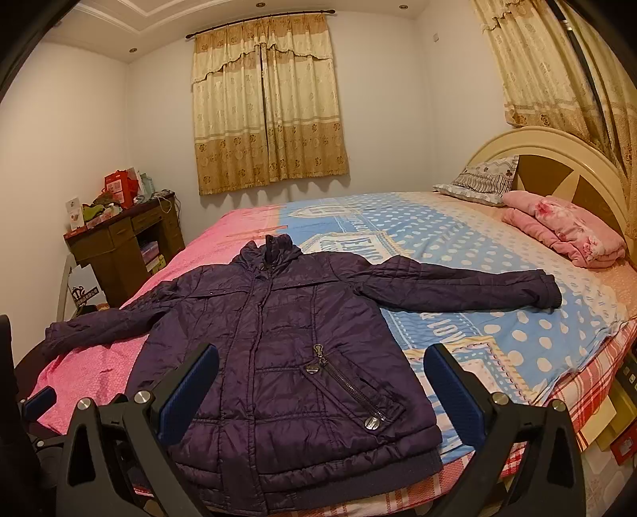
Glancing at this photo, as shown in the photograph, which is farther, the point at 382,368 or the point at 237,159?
the point at 237,159

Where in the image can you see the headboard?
(557,158)

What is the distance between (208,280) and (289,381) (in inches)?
14.82

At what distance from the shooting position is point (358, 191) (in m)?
2.325

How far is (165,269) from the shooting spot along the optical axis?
720mm

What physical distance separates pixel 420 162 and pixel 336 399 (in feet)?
8.360

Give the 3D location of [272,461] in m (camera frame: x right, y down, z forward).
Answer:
(-0.052, 0.201, 0.202)

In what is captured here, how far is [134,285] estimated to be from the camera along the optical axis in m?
1.486

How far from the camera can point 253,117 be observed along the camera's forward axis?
1.911m

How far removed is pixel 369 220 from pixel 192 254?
0.720 meters

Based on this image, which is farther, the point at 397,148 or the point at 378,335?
the point at 397,148

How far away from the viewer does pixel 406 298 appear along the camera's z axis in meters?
0.441

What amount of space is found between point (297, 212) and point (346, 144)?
1.335m

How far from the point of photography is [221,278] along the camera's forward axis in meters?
0.567

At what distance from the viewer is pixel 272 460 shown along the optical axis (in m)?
0.202

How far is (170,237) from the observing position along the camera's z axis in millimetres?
2114

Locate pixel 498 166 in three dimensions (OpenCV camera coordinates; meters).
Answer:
(1.179, -0.720, 1.182)

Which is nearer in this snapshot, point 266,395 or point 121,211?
point 266,395

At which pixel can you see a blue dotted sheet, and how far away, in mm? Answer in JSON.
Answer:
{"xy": [457, 247], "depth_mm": 668}

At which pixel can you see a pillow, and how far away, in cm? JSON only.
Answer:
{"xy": [482, 181], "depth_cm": 129.0}
